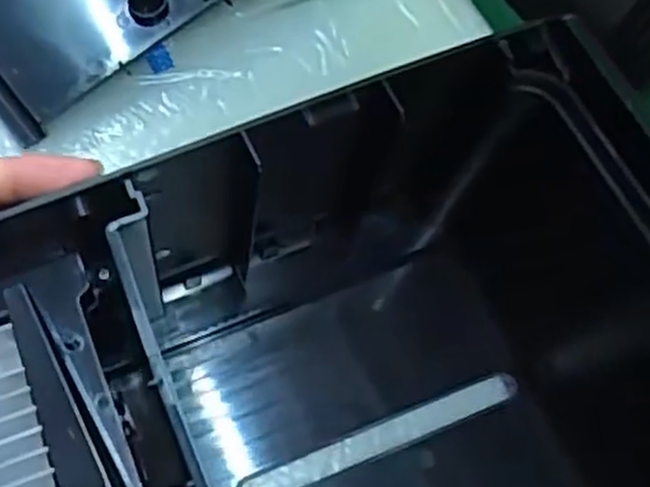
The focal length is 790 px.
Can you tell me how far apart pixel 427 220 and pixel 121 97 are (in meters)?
0.161

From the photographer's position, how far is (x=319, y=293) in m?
0.364

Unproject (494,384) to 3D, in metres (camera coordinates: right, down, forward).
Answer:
(0.069, 0.058, 0.358)

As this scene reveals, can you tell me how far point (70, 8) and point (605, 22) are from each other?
269 millimetres

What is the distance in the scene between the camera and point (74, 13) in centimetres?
38.6

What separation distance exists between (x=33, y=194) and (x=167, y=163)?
4.2 centimetres

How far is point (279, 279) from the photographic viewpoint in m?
0.360

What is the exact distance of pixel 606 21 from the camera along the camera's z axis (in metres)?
0.413

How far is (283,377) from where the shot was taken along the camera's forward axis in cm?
38.5

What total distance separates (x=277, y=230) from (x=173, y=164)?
11.2cm

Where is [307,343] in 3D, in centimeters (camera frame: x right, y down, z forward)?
(-0.9, 4.5, 37.5)

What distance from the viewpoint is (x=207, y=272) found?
1.134ft

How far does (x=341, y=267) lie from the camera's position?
1.205ft

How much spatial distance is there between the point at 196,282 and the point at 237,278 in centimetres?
1.9

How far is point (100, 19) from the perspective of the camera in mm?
384

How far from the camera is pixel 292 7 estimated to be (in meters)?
0.426

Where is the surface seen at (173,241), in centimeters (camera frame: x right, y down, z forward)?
(-6.0, -0.1, 31.1)

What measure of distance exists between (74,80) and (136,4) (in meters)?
0.050
